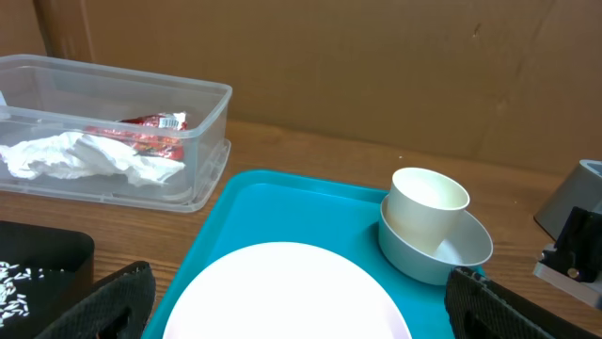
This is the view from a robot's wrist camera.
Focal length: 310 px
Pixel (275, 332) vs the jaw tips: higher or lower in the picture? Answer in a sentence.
In the picture, pixel (275, 332) appears lower than the jaw tips.
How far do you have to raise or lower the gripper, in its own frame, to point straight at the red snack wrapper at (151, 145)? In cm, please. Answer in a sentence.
For the arm to point straight at the red snack wrapper at (151, 145), its up/down shift in the end effector's frame is 4.4 centimetres down.
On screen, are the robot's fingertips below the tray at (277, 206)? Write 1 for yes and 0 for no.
1.
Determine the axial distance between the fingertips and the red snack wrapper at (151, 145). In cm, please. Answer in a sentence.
Along the tool axis, the red snack wrapper at (151, 145) sits beyond the tool tip by 22.6 centimetres.
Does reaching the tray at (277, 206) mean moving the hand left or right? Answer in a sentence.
In this image, the tray at (277, 206) sits on the gripper's left.
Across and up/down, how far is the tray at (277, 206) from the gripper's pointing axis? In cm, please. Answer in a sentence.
To center the tray at (277, 206) on the tool axis, the gripper moves 3.2 centimetres left and 14.1 centimetres down.
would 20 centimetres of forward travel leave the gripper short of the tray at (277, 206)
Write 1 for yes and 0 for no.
1
